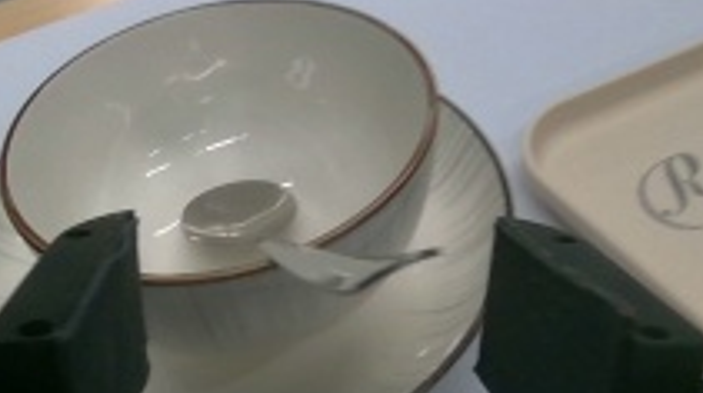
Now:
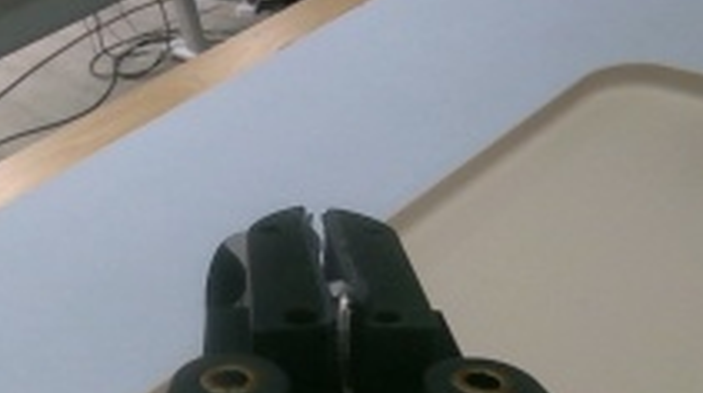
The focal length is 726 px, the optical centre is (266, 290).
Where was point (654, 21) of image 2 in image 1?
out of view
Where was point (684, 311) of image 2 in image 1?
out of view
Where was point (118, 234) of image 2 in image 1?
out of view
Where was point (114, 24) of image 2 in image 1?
out of view
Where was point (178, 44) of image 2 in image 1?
out of view
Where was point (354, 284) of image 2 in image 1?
on the gripper
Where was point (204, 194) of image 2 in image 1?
out of view
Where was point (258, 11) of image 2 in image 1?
out of view
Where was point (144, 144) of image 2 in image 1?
out of view
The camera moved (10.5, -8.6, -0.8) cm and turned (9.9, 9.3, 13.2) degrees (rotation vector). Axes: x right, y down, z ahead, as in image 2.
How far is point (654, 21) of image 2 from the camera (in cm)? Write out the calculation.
In image 1: out of view, so can't triangulate
Estimated depth ~ 46.9 cm
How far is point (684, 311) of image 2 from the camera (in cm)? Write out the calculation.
In image 1: out of view, so can't triangulate
Estimated depth ~ 28.7 cm
